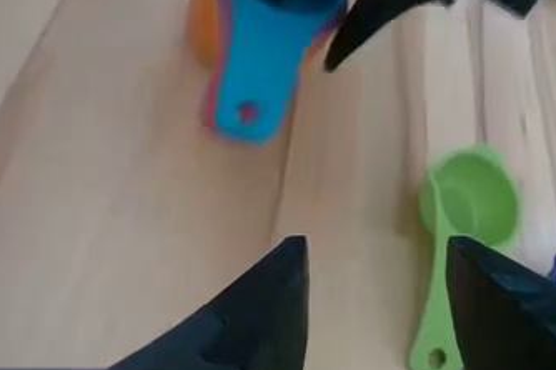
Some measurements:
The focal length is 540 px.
<question>Range to the handle at (435, 362) (cm)? Use a full sentence.</question>
<answer>The handle at (435, 362) lies at roughly 28.1cm from the camera.</answer>
<question>In the left-right direction, how far is the handle at (435, 362) from the fingers (cm)? Use a full sentence.</question>
<answer>The left-right offset of the handle at (435, 362) with respect to the end effector is 4.2cm to the right.</answer>
<question>Is moving up or moving down in the wrist cam view what aims the gripper at the handle at (435, 362)? Use a full sentence.</question>
<answer>In the camera picture, the jaws need to travel toward the handle at (435, 362) by going down.</answer>
